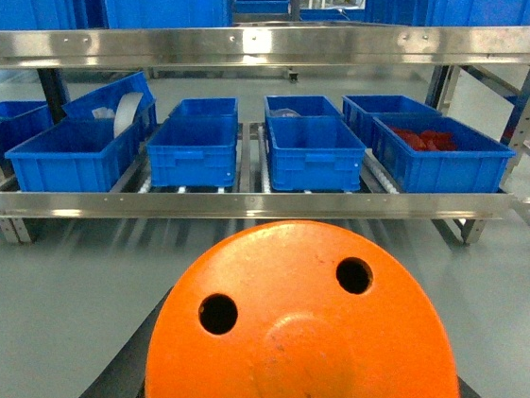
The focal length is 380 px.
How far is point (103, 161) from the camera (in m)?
1.32
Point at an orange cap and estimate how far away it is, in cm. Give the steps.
Position in the image: (303, 323)
Edges: (158, 316), (438, 316)
Size in pixels = 438 − 158 = 280 px
True size ≈ 5.6 cm
Distance = focal length × true size / size in pixels = 380 × 5.6 / 280 = 7.6 cm
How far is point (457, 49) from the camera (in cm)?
103.5
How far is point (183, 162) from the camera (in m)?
1.38
